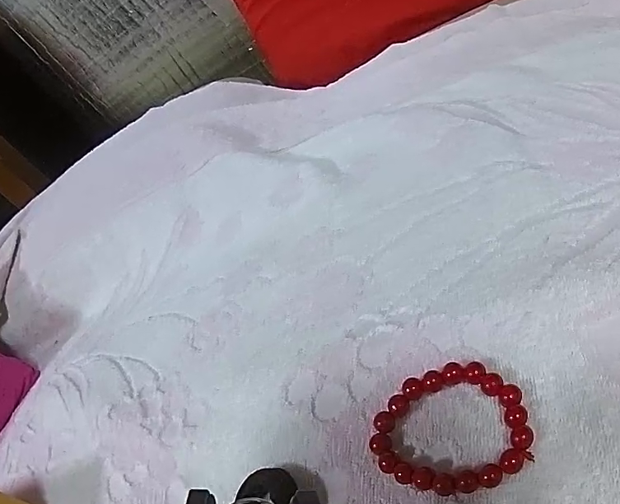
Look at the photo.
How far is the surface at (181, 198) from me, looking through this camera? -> The surface at (181, 198) sits about 48.8cm away.
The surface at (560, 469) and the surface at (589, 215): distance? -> roughly 12.7cm
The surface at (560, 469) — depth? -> Roughly 15.3cm from the viewpoint.
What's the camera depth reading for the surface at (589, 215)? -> The depth is 22.3cm.
